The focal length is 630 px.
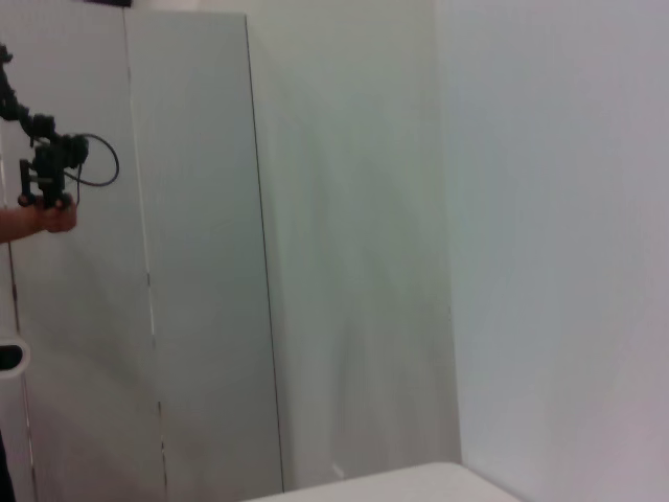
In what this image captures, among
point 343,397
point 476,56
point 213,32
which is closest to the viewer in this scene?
point 476,56

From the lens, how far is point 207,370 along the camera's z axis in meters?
1.991

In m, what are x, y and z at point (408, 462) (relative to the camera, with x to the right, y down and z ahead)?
(0.123, 0.389, 1.177)

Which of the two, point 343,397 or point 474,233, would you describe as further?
point 343,397

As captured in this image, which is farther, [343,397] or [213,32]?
[213,32]

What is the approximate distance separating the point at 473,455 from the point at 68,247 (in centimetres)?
146.0

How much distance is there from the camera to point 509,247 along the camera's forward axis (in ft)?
2.486

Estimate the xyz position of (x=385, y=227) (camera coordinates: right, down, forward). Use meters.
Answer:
(0.080, -0.046, 1.165)

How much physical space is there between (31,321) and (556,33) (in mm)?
1749

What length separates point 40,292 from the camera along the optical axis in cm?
190.1

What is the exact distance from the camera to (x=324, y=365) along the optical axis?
153.5 centimetres

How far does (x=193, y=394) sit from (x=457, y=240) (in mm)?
1371

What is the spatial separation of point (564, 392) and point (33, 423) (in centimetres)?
173.3

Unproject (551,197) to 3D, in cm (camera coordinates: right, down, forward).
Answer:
(22.4, -5.9, 67.9)

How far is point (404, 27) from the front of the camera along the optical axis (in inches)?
40.55

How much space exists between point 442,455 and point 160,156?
1.250 m

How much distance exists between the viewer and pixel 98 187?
1.883 m

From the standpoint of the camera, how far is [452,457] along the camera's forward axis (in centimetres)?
102.8

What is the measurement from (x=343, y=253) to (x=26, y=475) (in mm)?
1287

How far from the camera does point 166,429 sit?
1.992 meters

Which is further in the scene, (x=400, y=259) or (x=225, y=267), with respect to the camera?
(x=225, y=267)

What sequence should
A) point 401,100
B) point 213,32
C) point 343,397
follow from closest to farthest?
point 401,100
point 343,397
point 213,32

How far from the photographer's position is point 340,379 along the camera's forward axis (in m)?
1.451
